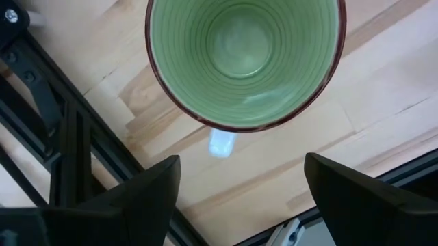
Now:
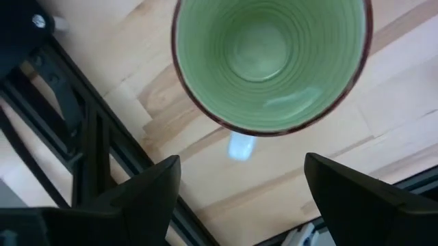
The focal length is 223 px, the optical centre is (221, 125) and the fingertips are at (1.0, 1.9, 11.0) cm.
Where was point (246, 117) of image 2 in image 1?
[228, 114]
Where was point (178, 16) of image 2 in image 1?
[151, 14]
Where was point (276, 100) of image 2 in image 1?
[258, 95]
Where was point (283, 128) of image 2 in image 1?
[262, 123]
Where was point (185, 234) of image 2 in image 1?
[171, 234]
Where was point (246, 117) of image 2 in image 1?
[227, 114]
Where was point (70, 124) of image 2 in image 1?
[48, 122]
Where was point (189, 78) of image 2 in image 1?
[168, 77]
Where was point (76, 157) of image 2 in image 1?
[54, 157]
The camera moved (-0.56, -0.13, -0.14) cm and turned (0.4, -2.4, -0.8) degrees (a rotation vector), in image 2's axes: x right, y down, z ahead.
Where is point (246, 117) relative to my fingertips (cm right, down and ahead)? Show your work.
Match in image 1: (228, 114)
Lens distortion: small
With the camera's turn undone = (228, 114) rotated by (-0.4, 2.4, 0.8) degrees = (238, 116)
Disparity in x = 238 − 246 = -8 px, too small to triangulate
Depth ≈ 11.0 cm
Right of the camera = (x − centre x) × depth ÷ focal length = (246 − 221) × 11.0 ÷ 223 = 1.2 cm
Down from the camera = (y − centre y) × depth ÷ focal length = (117 − 125) × 11.0 ÷ 223 = -0.4 cm
From the fingertips = (right, down, depth) − fingertips = (1.2, -0.4, 11.0) − (1.0, 1.9, 11.0) = (0.2, -2.3, 0.0) cm
Between the fingers? no
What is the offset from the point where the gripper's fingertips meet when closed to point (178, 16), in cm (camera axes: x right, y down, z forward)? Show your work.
Match in image 1: (151, 14)
Lens distortion: small
With the camera's turn undone = (151, 14) rotated by (-0.4, 2.4, 0.8) degrees = (163, 16)
Disparity in x = 163 − 178 = -15 px
Pixels from centre = 163 − 221 = -58 px
Depth = (focal length × move right − pixels from centre × move ahead) ÷ disparity = (223 × (-0.56) − (-58) × (-0.14)) ÷ (-15) = (-124.88 − 8.12) ÷ (-15) = -133 ÷ (-15) = 8.9 cm
Right of the camera = (x − centre x) × depth ÷ focal length = (178 − 221) × 8.9 ÷ 223 = -1.7 cm
Down from the camera = (y − centre y) × depth ÷ focal length = (16 − 125) × 8.9 ÷ 223 = -4.4 cm
From the fingertips = (right, down, depth) − fingertips = (-1.7, -4.4, 8.9) − (1.0, 1.9, 11.0) = (-2.7, -6.3, -2.1) cm
Between the fingers? no
